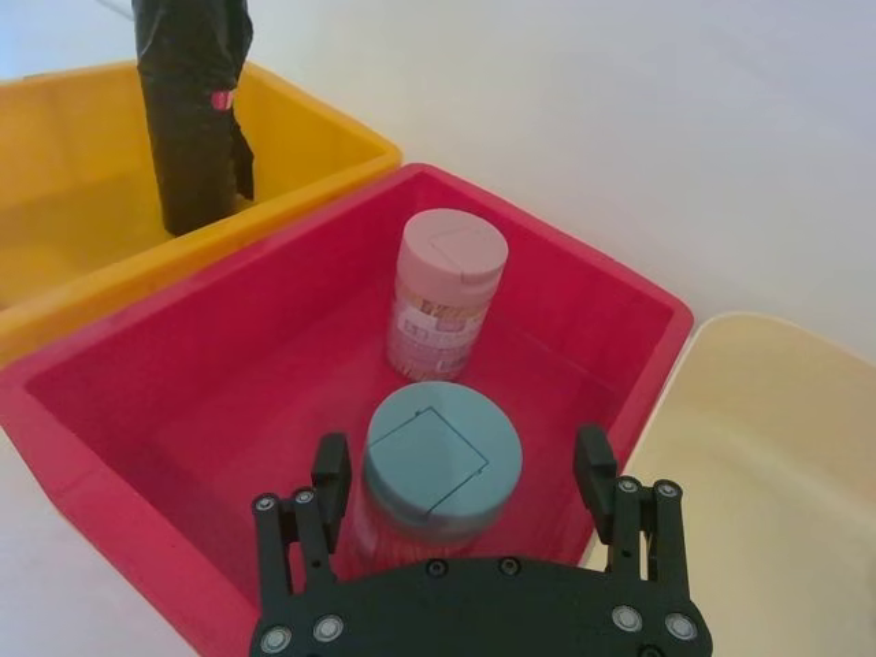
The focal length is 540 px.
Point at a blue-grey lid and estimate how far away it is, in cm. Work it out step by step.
Position in the image: (442, 452)
Endpoints: (372, 417), (505, 499)
Apparent span = sqrt((505 - 372)^2 + (499 - 417)^2) = 156 px
Real span: about 4.7 cm
Distance = focal length * real span / apparent span = 540 * 4.7 / 156 = 16.3 cm
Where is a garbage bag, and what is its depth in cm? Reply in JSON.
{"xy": [193, 41], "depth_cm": 25.1}
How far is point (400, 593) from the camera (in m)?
0.107
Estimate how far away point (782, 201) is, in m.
0.313
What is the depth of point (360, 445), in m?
0.256
